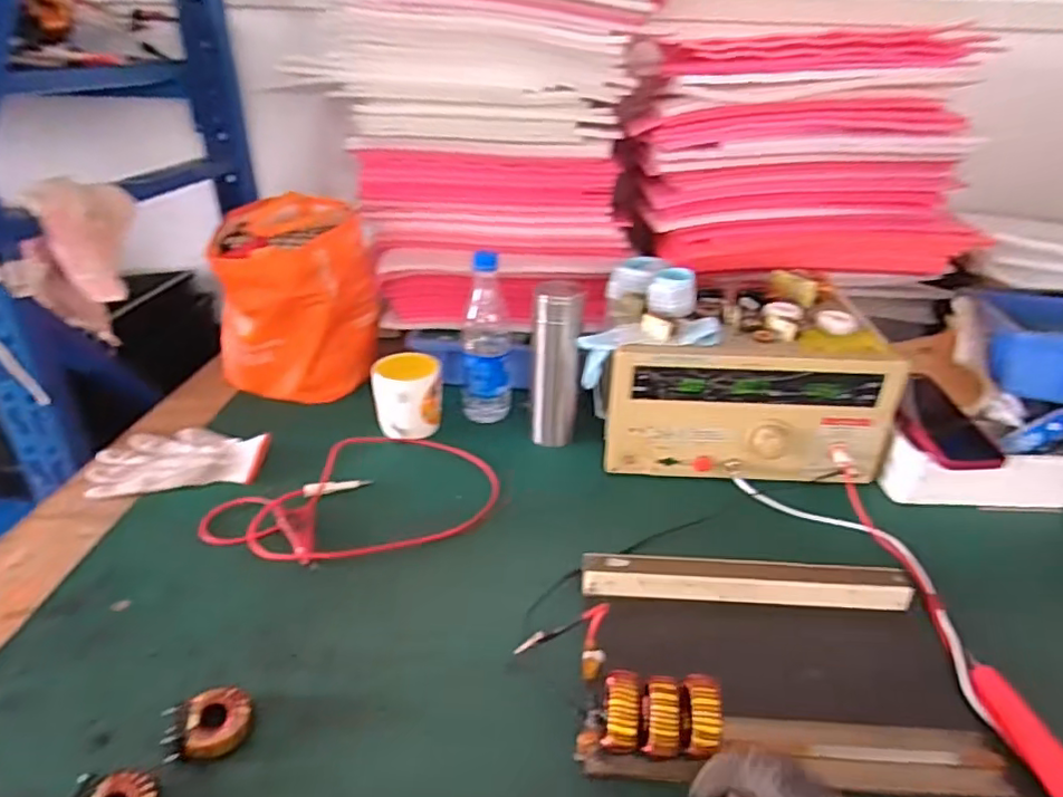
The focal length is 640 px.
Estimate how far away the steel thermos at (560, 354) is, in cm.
82.0
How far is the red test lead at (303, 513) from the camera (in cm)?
73.1
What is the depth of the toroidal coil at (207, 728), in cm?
47.6
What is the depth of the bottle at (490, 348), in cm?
84.7
